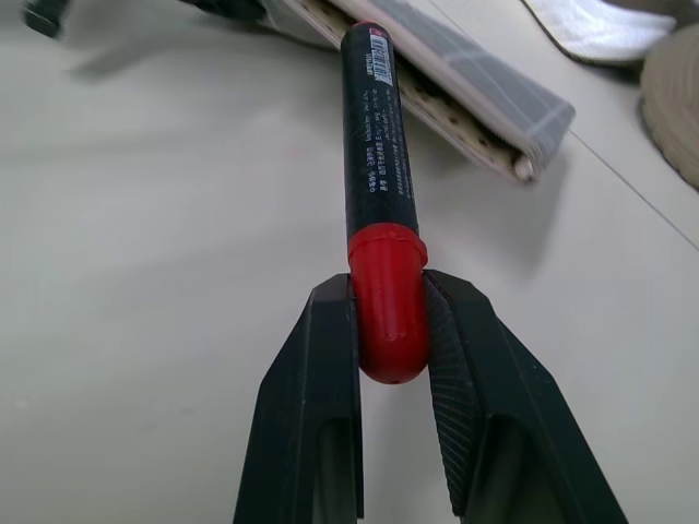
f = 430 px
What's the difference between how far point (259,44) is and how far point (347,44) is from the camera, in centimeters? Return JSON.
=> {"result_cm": 9.0}
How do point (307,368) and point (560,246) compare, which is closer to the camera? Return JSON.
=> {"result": "point (307,368)"}
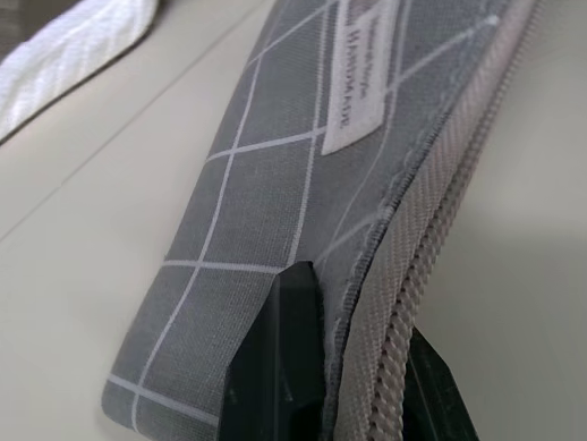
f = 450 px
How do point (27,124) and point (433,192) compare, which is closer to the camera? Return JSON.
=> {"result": "point (433,192)"}
